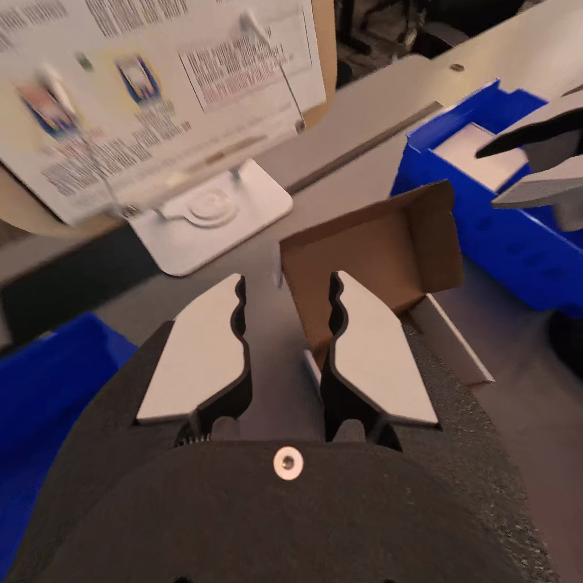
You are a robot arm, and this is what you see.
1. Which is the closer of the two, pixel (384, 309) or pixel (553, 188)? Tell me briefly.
Looks like pixel (384, 309).
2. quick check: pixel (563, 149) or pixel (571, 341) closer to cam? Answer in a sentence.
Pixel (563, 149) is closest.
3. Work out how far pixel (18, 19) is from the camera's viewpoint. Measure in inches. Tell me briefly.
5.6 inches from the camera.
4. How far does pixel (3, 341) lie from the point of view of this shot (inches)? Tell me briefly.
11.8 inches or so.
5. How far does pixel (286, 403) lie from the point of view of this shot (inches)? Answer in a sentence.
Pixel (286, 403) sits about 11.0 inches away.
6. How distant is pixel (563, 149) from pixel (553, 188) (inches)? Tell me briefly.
Best guess: 3.2 inches.
